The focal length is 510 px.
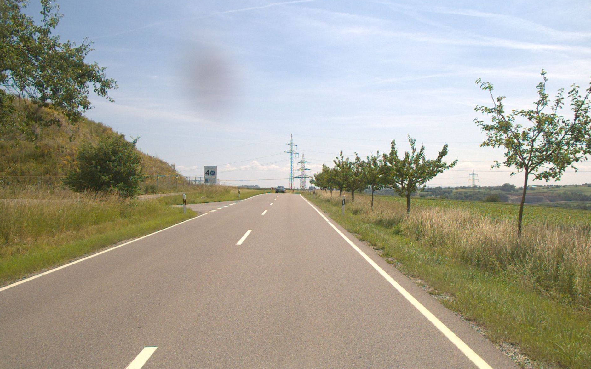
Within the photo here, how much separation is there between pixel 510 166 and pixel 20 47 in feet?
42.0

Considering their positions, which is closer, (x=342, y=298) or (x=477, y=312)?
(x=477, y=312)

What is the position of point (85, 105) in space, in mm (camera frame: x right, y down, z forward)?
(-5718, -2046, 13894)

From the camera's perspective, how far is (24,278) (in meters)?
8.81

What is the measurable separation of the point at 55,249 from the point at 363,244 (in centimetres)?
767

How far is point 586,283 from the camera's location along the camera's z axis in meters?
7.44

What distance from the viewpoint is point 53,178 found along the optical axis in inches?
2040

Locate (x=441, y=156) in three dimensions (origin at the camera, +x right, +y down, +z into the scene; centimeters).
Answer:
(691, -127, 2407)

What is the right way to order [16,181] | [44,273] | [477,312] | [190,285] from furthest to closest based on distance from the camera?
[16,181], [44,273], [190,285], [477,312]

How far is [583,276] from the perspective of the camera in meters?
7.61

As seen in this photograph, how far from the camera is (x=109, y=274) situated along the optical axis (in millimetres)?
8820

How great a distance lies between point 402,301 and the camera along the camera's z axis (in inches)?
268

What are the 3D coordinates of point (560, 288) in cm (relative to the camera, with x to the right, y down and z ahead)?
(425, 159, 813)

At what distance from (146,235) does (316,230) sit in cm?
555

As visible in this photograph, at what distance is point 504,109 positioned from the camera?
479 inches

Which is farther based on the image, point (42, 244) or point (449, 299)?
point (42, 244)

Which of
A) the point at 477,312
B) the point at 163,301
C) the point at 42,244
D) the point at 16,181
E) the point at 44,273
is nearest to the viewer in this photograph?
the point at 477,312

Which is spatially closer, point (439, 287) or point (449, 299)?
point (449, 299)

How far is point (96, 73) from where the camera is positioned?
14.1m

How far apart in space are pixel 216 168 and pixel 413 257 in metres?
44.4

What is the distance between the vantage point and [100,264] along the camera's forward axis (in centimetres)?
1012

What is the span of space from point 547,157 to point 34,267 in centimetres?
1148

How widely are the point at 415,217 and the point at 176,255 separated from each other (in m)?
10.1
